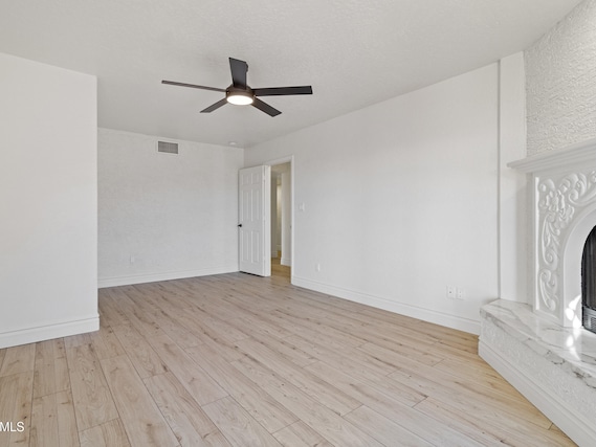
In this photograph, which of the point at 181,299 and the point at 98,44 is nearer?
the point at 98,44

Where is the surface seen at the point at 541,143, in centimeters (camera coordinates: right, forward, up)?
(198, 254, 65)

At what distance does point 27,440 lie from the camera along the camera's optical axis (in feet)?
4.89

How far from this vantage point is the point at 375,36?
94.5 inches

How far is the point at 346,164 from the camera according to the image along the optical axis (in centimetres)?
423

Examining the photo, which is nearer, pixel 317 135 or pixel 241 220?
pixel 317 135

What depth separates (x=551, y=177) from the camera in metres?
2.27

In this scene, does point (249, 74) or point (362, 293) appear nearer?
point (249, 74)

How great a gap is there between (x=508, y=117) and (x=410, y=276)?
1.83 meters

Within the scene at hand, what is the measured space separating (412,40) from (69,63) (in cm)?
306

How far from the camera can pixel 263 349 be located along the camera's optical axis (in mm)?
2615

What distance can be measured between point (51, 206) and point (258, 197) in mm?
3441

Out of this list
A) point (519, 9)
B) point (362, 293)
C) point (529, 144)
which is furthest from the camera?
point (362, 293)

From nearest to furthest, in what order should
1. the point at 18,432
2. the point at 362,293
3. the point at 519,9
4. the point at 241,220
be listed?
the point at 18,432, the point at 519,9, the point at 362,293, the point at 241,220

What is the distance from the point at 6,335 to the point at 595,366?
420 cm

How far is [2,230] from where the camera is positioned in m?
2.49

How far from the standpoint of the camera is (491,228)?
2911mm

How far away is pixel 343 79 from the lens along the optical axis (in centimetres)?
313

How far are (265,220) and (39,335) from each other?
12.1ft

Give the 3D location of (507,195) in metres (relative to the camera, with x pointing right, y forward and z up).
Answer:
(1.88, 2.79, 0.25)

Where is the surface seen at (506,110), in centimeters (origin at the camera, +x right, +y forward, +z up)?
(188, 279, 102)

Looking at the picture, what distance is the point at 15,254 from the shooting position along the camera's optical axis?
2.54m

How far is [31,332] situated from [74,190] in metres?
1.37
